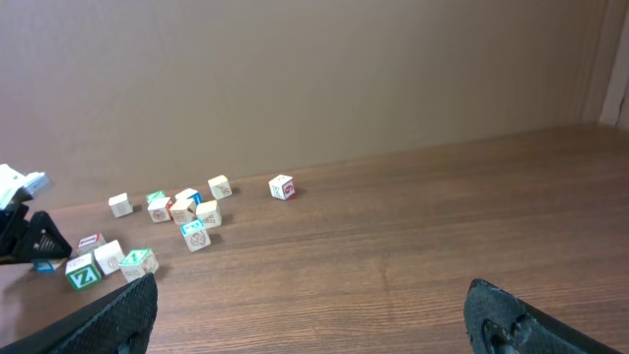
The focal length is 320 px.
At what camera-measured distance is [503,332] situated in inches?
3.04

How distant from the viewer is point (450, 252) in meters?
0.36

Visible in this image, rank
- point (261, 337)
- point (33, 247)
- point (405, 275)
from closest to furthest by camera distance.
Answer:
point (261, 337) → point (405, 275) → point (33, 247)

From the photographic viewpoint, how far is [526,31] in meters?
0.54

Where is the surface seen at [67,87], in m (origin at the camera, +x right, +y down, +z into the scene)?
(-0.438, -0.159, 0.557)

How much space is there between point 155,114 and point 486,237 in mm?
569

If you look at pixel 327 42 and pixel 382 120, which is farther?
pixel 382 120

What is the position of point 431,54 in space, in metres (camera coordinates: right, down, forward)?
(0.202, -0.211, 0.552)

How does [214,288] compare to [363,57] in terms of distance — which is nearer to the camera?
[214,288]

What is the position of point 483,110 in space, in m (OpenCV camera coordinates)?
(0.317, -0.124, 0.598)

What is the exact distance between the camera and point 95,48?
0.53m

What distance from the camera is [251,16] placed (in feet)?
1.69

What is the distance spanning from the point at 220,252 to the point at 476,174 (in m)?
0.40

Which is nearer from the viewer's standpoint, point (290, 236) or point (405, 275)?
point (405, 275)

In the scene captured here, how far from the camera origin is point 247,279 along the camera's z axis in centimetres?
37.5

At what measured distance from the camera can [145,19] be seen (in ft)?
1.68

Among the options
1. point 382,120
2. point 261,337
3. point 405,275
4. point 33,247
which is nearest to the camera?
point 261,337

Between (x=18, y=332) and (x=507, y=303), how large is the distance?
1.636 ft

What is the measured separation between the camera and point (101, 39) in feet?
1.72

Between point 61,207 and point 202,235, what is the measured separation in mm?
440

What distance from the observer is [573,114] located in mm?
606

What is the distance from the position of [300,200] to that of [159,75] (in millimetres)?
331

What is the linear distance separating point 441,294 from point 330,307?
0.11 meters
